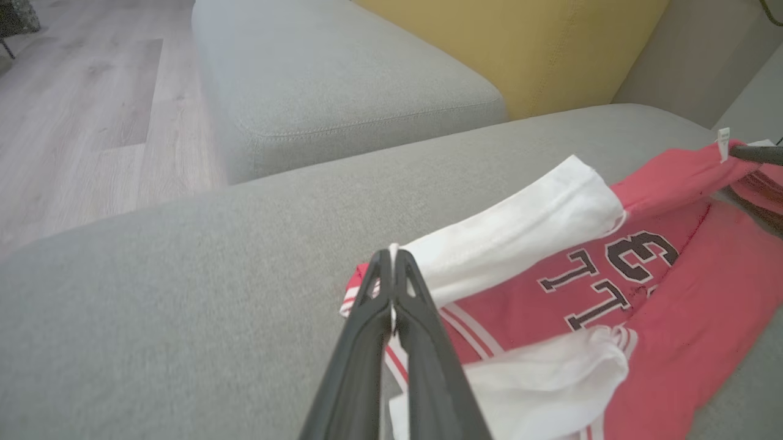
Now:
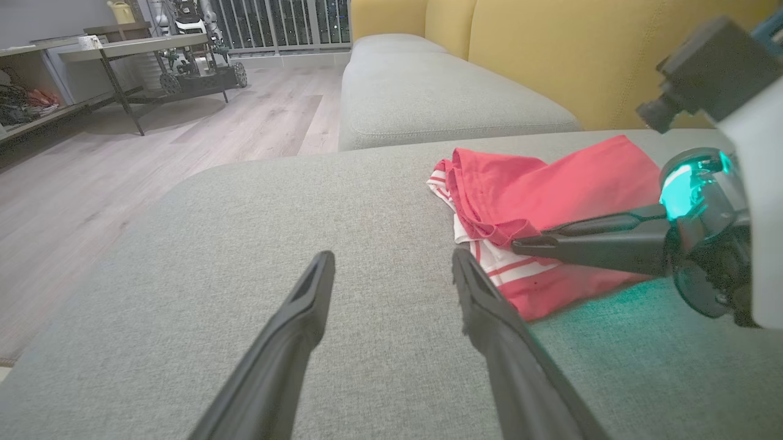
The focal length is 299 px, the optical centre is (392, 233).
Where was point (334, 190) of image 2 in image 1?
[285, 317]
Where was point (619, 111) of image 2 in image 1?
[542, 87]
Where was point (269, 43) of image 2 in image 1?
out of view
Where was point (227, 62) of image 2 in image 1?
out of view
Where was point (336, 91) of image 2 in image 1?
[182, 33]
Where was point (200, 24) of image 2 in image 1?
out of view
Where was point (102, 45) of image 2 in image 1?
out of view
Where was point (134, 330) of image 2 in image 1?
out of view
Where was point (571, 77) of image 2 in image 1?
[487, 41]
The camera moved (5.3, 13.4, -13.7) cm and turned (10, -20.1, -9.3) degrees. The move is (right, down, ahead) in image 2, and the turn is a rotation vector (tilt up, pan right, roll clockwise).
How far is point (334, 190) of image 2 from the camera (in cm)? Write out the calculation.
In image 1: (285, 317)
Lens distortion: small
With the camera's turn undone = (285, 317) rotated by (-10, 20.1, 9.3) degrees = (375, 359)
Disparity in y = 359 - 190 = 169 px
Pixels from centre = 359 - 233 = 126 px
Depth = (focal length · move down - pixels from centre · move ahead) / disparity = (299 · 13.4 - 126 · (-13.7)) / 169 = (4006.6 - (-1726.2)) / 169 = 5732.8 / 169 = 33.9 cm
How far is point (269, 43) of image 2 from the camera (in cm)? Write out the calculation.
In image 1: out of view, so can't triangulate
Depth by eye ≈ 343.7 cm
